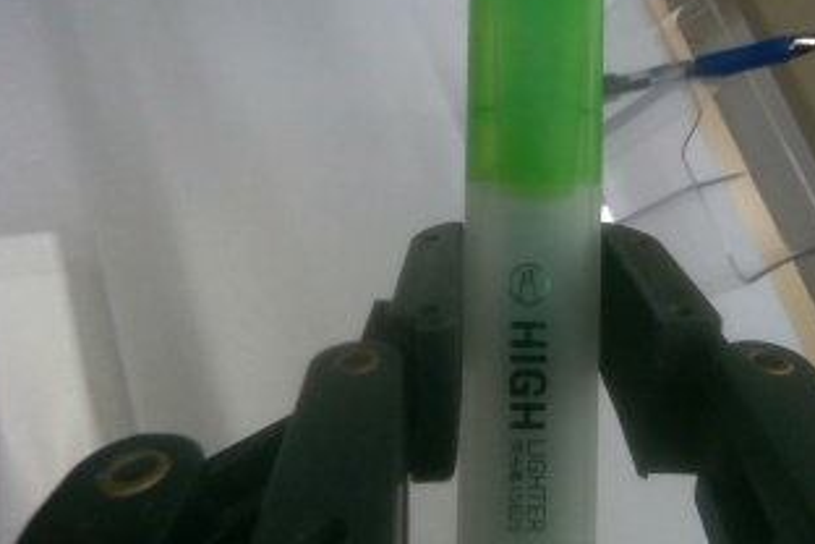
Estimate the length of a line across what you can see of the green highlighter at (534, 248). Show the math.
Real size: about 1.9 cm
Edge pixels: (466, 247), (599, 250)
Size in the image = sqrt((599 - 466)^2 + (250 - 247)^2) = 133 px
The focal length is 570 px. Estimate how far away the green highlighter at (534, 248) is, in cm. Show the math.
Depth = focal length * real size / size in the image = 570 * 1.9 / 133 = 8.1 cm
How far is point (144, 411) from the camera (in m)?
0.16
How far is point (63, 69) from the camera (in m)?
0.18
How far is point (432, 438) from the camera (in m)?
0.07
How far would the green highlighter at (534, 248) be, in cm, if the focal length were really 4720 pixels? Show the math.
Depth = focal length * real size / size in the image = 4720 * 1.9 / 133 = 67.4 cm
